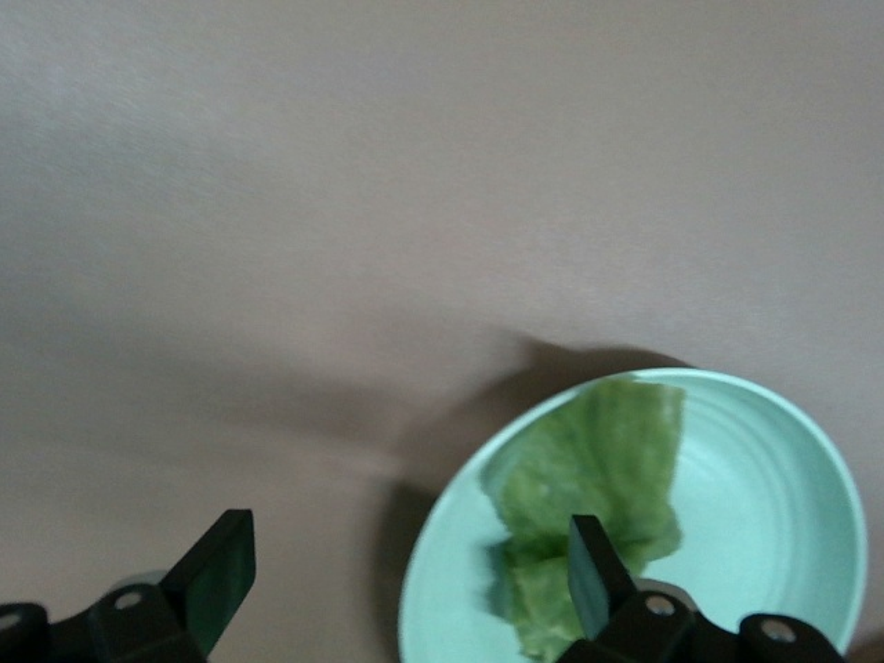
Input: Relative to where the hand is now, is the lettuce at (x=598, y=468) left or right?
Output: Right.
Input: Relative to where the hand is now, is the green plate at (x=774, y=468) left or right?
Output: Right.
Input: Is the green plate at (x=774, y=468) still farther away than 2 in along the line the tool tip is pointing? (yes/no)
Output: Yes
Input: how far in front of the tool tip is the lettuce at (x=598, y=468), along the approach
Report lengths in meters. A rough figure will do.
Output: Close to 0.03 m.
